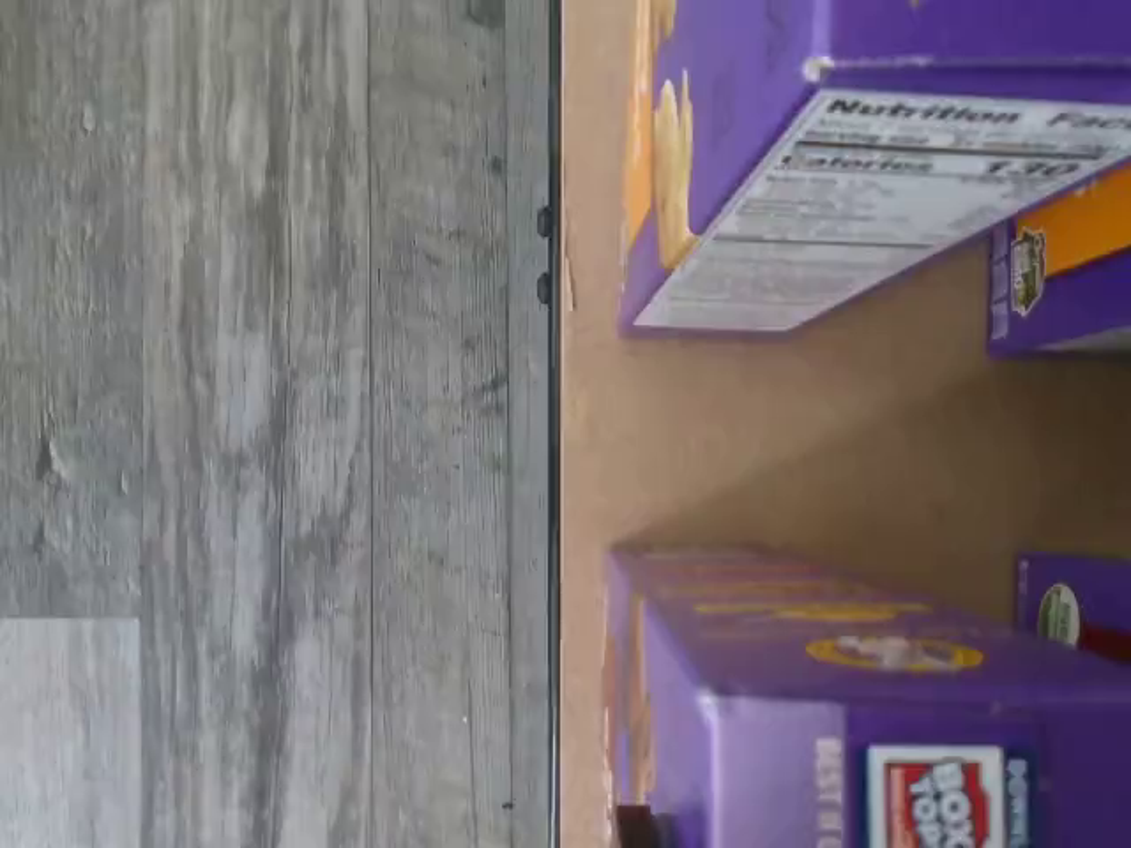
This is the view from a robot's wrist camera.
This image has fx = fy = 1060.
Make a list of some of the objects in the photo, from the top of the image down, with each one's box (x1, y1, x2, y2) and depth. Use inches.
- purple cracker box: [620, 0, 1131, 332]; 5.1 in
- purple cracker box: [1016, 553, 1131, 662]; 10.5 in

